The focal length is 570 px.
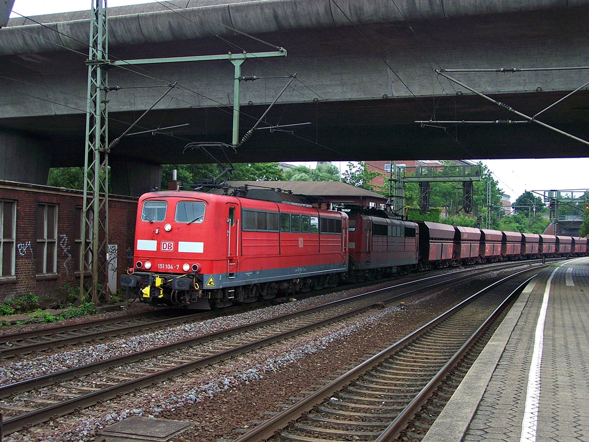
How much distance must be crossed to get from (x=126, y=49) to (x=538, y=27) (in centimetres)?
1347

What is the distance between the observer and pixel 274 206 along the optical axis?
651 inches

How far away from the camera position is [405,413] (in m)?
6.35

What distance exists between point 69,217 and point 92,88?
13.9ft

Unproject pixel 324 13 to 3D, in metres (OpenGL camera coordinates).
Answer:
(0.90, 6.16, -16.80)

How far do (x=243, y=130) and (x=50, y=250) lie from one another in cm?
1135

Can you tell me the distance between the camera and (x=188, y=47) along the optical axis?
19.4 meters

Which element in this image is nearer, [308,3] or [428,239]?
[308,3]

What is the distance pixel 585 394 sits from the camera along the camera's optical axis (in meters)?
6.81

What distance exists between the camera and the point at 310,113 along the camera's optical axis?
2089 cm

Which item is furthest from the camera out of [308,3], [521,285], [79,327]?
[521,285]

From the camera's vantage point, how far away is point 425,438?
5.23 m

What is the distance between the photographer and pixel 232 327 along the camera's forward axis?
12.2 m

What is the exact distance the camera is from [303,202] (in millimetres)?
19250

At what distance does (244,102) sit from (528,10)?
366 inches

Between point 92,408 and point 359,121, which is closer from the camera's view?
point 92,408

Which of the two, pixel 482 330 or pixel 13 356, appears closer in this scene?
pixel 13 356

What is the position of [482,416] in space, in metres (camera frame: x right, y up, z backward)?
(1.97, -2.04, -5.92)

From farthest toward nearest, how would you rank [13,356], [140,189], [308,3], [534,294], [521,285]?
[140,189] → [521,285] → [534,294] → [308,3] → [13,356]

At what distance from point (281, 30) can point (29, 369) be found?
42.3 ft

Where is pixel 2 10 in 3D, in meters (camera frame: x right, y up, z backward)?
(-1.86, 1.34, -3.61)

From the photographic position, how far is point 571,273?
34938mm

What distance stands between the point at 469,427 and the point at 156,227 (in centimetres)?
1021
